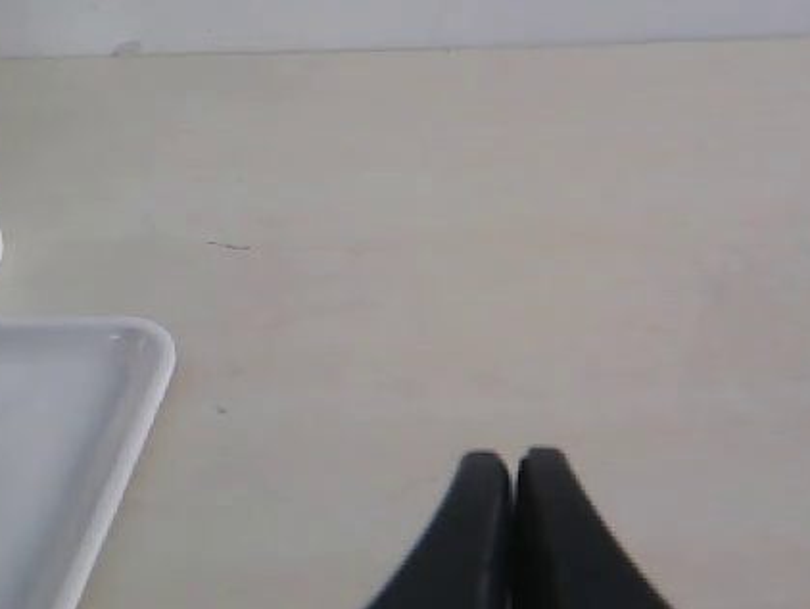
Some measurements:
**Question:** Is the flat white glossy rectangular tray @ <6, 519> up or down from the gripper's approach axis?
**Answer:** Down.

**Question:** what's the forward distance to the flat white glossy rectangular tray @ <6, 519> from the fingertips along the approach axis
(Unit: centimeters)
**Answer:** Approx. 17.1 cm.

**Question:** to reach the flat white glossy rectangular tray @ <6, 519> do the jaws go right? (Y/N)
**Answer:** N.

